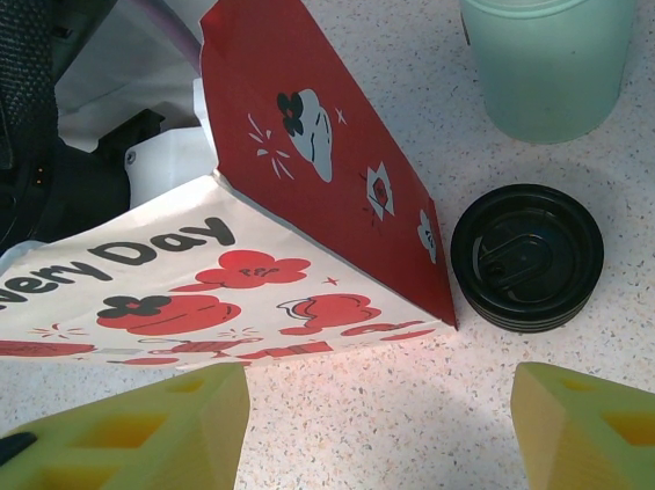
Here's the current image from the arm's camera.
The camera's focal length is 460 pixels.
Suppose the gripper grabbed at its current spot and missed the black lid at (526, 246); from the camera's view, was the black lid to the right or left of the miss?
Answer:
right
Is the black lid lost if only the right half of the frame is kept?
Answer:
no
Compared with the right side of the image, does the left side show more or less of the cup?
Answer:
less
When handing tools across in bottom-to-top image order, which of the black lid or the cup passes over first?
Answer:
the black lid
